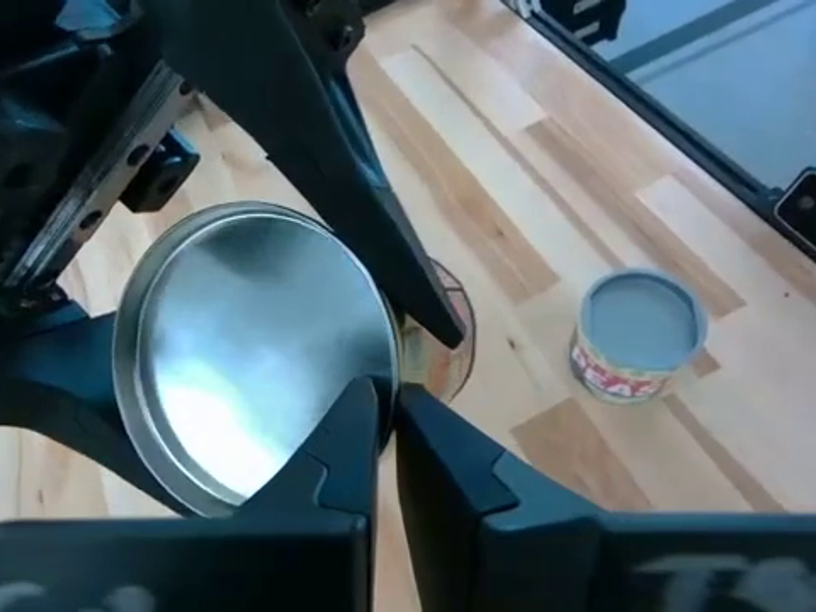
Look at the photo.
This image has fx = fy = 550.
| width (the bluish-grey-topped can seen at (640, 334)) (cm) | 8 |
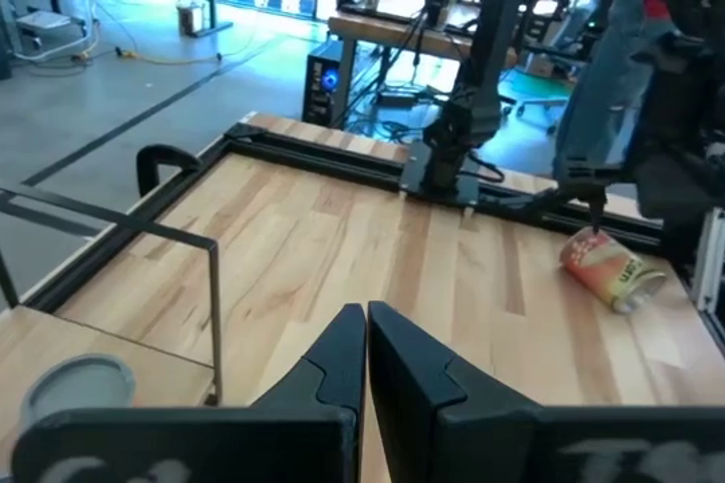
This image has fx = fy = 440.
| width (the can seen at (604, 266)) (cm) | 7 |
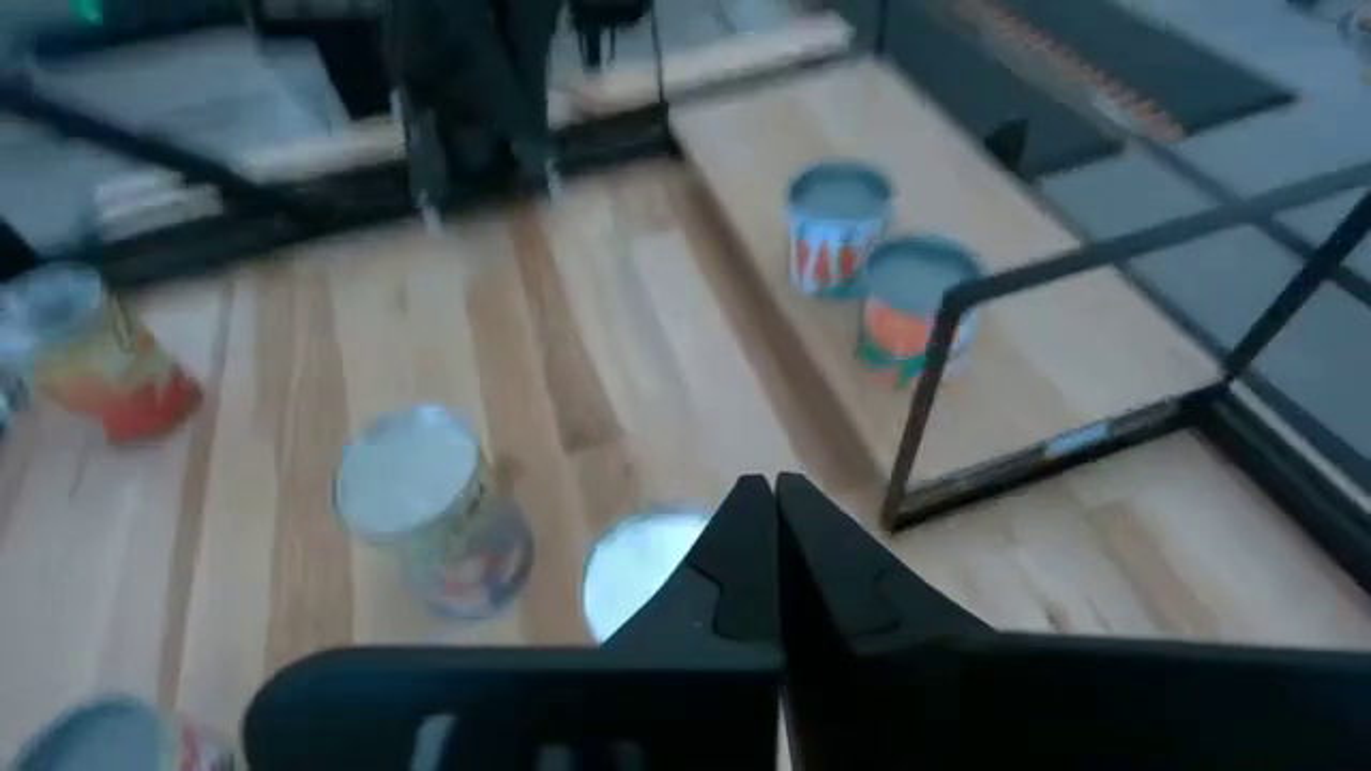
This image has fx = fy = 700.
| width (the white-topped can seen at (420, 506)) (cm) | 6 |
